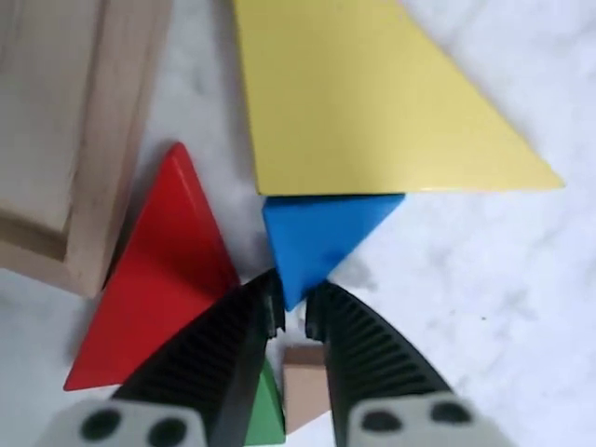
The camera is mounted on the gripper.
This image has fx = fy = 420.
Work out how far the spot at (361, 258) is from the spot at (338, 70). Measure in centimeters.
~5.2 cm
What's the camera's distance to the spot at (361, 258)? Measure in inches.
~4.6 in
